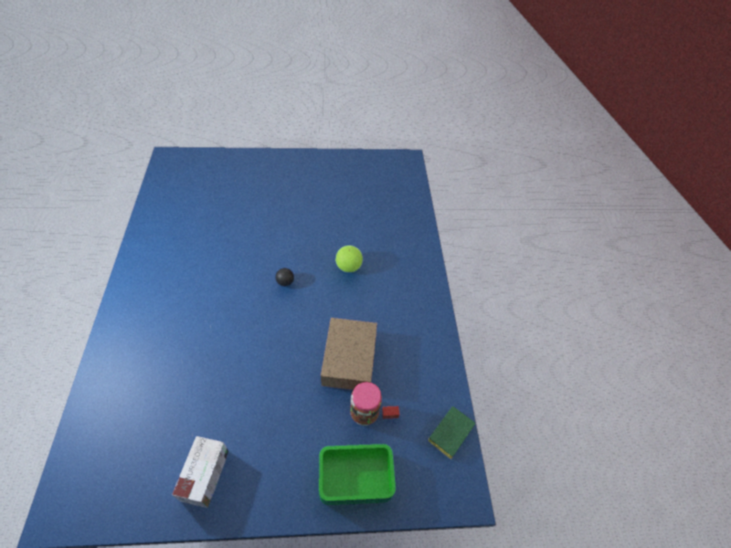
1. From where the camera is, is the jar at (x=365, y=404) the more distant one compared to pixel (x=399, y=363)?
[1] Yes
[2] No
[2] No
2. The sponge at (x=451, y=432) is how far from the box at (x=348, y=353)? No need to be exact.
0.3m
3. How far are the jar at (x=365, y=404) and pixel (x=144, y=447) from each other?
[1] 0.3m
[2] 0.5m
[2] 0.5m
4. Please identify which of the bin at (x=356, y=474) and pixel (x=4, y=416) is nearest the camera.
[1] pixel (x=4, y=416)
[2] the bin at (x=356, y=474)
[2] the bin at (x=356, y=474)
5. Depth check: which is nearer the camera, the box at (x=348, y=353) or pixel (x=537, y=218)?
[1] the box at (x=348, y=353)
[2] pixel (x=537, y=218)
[1] the box at (x=348, y=353)
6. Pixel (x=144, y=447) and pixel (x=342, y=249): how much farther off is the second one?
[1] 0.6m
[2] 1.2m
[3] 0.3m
[3] 0.3m
